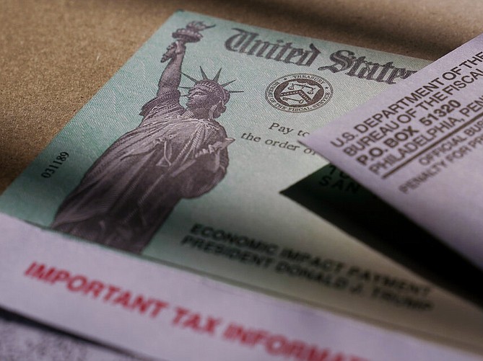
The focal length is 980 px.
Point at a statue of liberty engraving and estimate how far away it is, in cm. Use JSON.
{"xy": [153, 160], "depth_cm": 21.0}
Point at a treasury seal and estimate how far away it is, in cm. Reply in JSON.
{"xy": [299, 93], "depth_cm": 22.6}
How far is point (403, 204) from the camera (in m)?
0.188
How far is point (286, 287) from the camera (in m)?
0.189
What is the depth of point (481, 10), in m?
0.250
